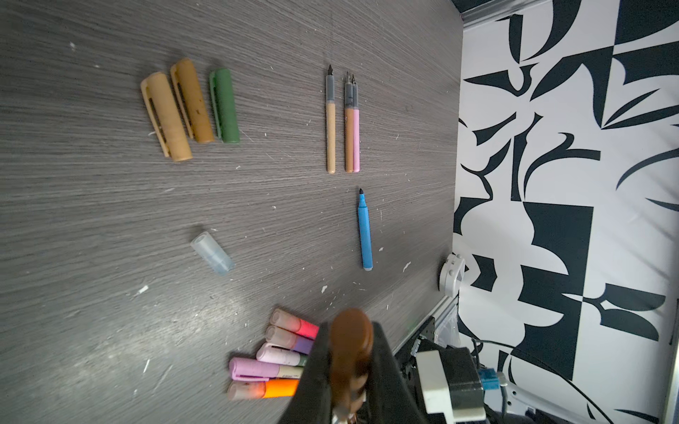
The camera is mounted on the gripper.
1. How broad is the gold pen cap at [156, 92]? A rough figure will do.
The true width of the gold pen cap at [156, 92] is 2 cm.
2. Camera distance of the green pen cap at [220, 75]? A rough figure will do.
In camera coordinates, the green pen cap at [220, 75] has a depth of 20 cm.
3. Depth comparison between the translucent cap at [203, 243] and the gold pen cap at [156, 92]: which is farther?
Depth comparison of the translucent cap at [203, 243] and the gold pen cap at [156, 92]: the farther is the translucent cap.
